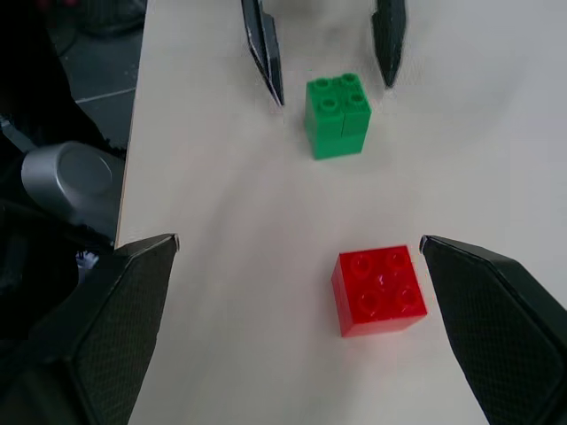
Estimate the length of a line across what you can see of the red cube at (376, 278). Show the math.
Real size ≈ 3.6 cm
Edges: (373, 250), (383, 331)
Size in pixels = √((383 − 373)² + (331 − 250)²) = 82 px
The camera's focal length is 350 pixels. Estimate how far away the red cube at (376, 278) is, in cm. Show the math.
Depth = focal length × real size / size in pixels = 350 × 3.6 / 82 = 15.4 cm
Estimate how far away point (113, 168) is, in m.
0.397
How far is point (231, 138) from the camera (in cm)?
22.8
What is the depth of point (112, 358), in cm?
6.2
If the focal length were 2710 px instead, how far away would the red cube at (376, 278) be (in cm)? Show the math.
Depth = focal length × real size / size in pixels = 2710 × 3.6 / 82 = 119.0 cm
